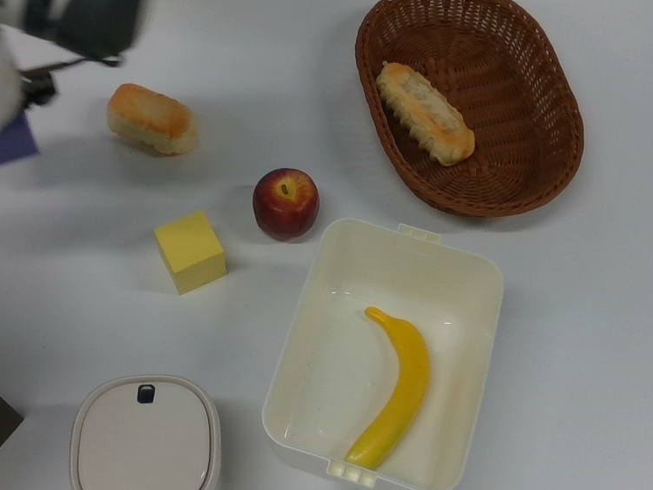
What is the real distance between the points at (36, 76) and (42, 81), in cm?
1.5
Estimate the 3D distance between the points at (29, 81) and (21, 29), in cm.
17.6
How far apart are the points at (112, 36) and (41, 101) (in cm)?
26.2
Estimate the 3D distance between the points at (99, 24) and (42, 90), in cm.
22.4
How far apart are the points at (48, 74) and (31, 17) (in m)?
0.20
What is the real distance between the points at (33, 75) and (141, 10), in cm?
23.8
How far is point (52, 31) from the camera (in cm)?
58.6
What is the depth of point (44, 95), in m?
0.78
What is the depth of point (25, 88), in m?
0.76
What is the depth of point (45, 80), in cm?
77.0
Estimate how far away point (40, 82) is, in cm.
76.8
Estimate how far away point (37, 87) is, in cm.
76.7
